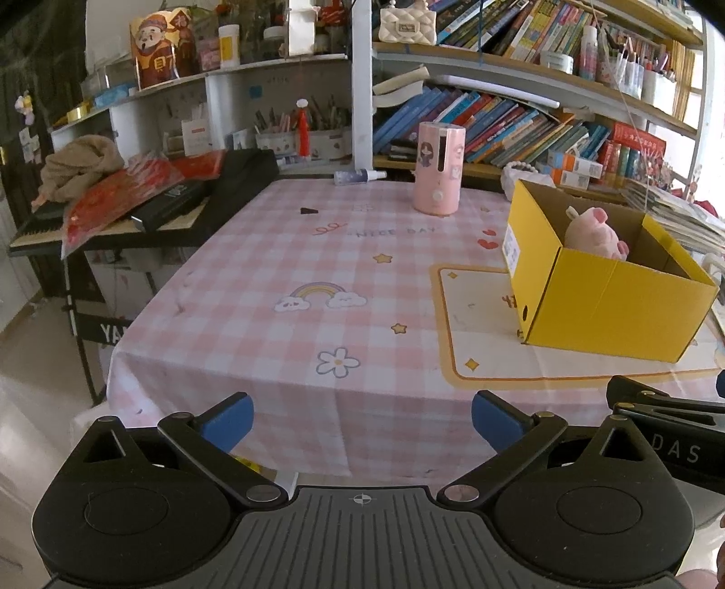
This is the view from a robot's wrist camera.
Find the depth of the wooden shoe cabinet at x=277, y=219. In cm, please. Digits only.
Not visible
